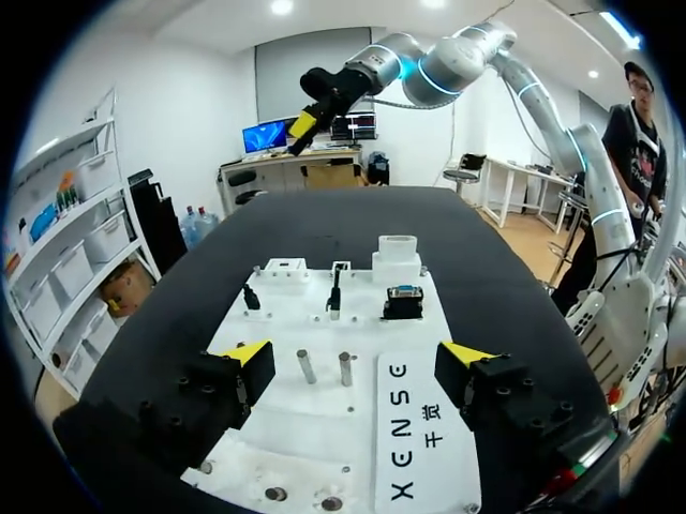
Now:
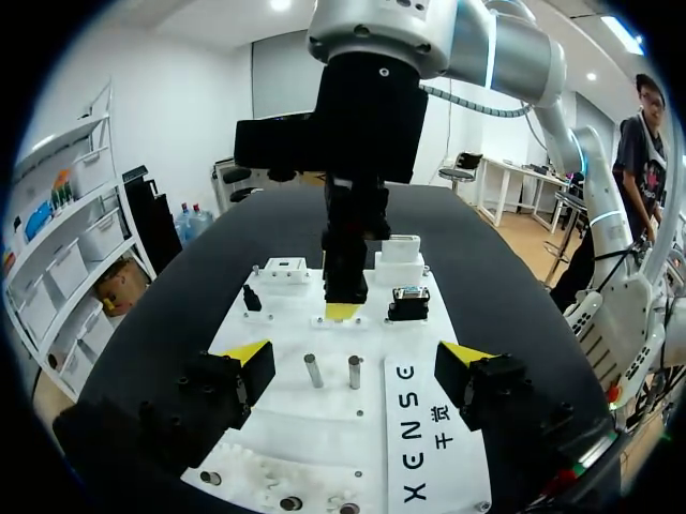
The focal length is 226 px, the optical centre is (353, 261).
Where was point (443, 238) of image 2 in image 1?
[442, 238]
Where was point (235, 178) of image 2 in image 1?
[240, 181]
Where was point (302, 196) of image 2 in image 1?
[306, 198]
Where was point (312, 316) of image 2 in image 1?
[309, 315]
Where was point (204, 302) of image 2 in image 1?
[206, 301]
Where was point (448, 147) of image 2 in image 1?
[452, 148]
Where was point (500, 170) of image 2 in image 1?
[504, 171]
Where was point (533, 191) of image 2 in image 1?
[537, 191]
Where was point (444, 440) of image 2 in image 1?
[433, 439]
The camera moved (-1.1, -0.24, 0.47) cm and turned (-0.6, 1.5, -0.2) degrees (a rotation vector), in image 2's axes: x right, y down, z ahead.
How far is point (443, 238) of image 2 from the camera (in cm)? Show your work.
In image 1: (442, 238)
Lens distortion: small
With the camera's turn undone = (442, 238) rotated by (0.6, -1.5, 0.2) degrees = (435, 236)
Shift in x = 435 - 443 = -8 px, too small to triangulate
Depth ≈ 39.4 cm
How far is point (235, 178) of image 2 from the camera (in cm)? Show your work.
In image 1: (240, 181)
Lens distortion: too large to triangulate
Depth ≈ 192.4 cm
